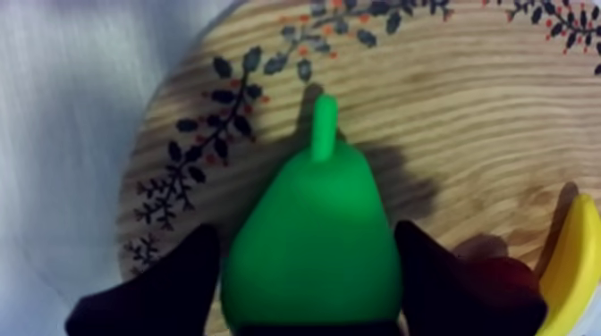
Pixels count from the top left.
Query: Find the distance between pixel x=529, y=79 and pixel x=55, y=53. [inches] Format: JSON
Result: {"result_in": 8.2}
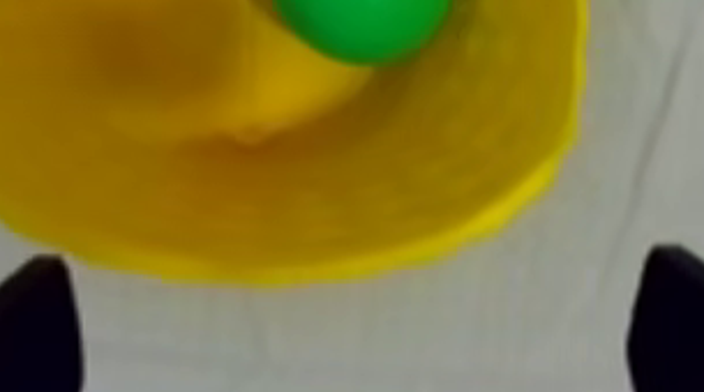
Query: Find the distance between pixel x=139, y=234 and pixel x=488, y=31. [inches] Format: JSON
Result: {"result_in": 5.3}
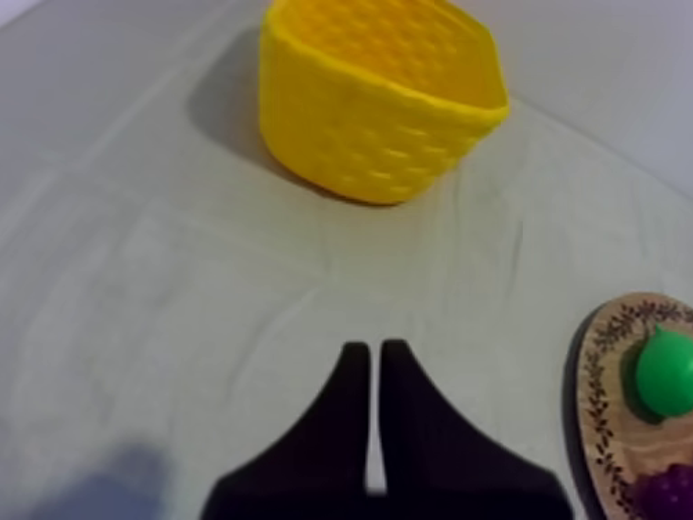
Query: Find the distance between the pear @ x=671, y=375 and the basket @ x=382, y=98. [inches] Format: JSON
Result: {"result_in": 12.0}
